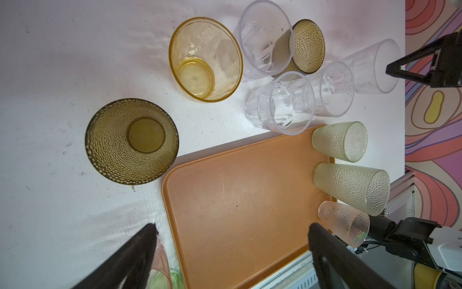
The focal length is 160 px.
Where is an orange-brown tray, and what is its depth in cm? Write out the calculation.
Position in the image: (242, 198)
Endpoints: (238, 148), (273, 272)
Span in pixels = √((273 - 238)² + (272 - 148)²) = 129 px
True span ≈ 26.9 cm
Depth = focal length · true span / span in pixels = 160 · 26.9 / 129 = 33.4 cm
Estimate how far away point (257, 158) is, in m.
0.316
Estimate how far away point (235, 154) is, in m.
0.296
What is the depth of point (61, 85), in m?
0.199
